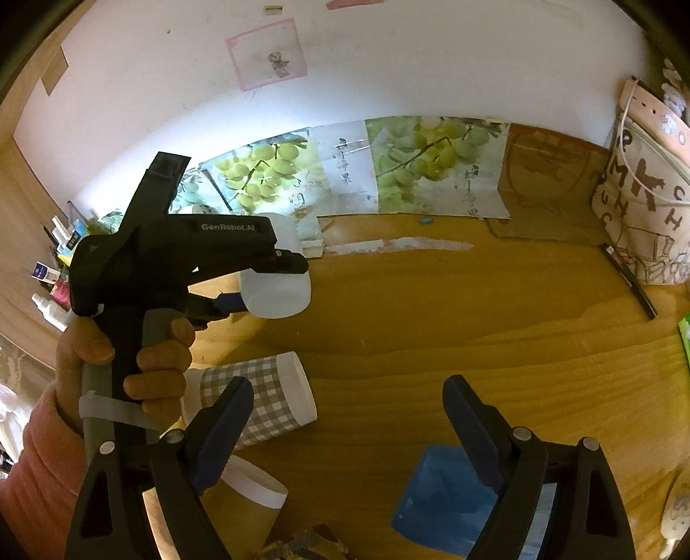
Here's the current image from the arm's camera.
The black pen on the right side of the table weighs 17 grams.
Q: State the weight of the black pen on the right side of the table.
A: The black pen weighs 17 grams.
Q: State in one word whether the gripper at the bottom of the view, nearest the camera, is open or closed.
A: Open
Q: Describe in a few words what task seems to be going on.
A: Picking up cups with handheld grippers.
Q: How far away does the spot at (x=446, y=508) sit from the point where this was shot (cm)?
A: 9.2
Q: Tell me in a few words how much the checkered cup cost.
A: Can't tell from the photo.
